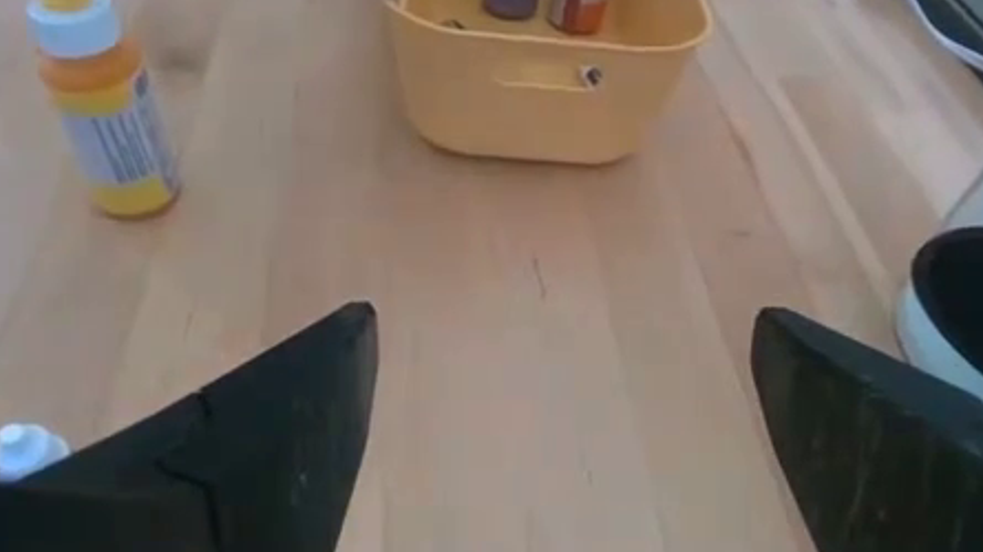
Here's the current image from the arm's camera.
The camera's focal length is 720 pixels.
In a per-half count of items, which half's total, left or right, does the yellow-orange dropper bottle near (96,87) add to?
left
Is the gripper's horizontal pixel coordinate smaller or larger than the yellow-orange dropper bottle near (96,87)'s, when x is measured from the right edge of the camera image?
smaller
